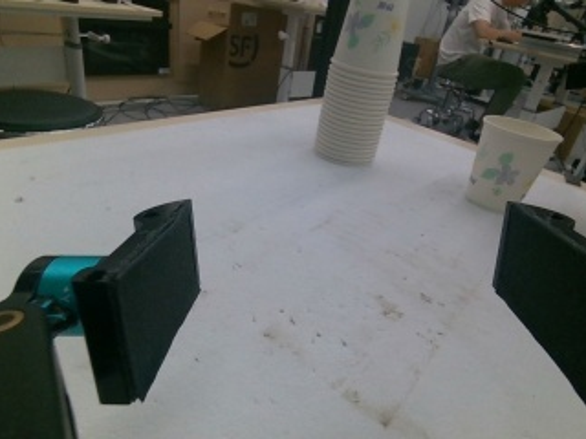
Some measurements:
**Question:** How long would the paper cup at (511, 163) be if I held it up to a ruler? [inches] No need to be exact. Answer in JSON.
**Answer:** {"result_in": 4}

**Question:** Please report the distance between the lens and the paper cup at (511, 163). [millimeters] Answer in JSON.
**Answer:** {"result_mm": 363}

